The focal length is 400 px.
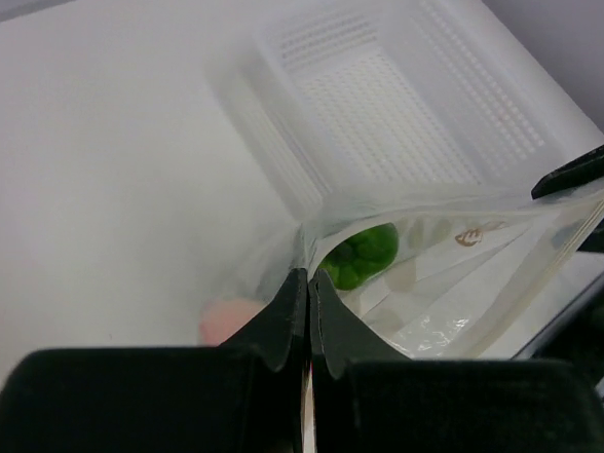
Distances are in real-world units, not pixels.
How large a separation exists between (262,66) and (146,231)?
27.9cm

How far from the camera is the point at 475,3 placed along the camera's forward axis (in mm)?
677

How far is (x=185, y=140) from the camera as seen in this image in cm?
50.0

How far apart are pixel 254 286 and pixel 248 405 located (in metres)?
0.419

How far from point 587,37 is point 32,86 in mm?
794

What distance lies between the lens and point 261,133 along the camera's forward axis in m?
0.521

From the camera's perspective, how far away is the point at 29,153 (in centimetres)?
46.3

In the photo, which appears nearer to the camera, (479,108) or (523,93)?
(523,93)

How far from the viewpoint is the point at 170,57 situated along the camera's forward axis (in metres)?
0.540

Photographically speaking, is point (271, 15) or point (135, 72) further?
point (135, 72)

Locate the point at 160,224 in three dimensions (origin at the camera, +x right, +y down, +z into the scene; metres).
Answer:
(-0.161, -0.002, 0.459)

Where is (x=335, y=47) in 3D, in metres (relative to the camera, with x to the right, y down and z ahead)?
(0.047, -0.250, 0.559)

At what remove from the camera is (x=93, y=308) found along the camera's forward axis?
417mm

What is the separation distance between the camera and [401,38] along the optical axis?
57.5 cm

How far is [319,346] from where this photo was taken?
7.9 cm

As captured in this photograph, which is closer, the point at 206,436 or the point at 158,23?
the point at 206,436

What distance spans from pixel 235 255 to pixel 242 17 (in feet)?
1.181
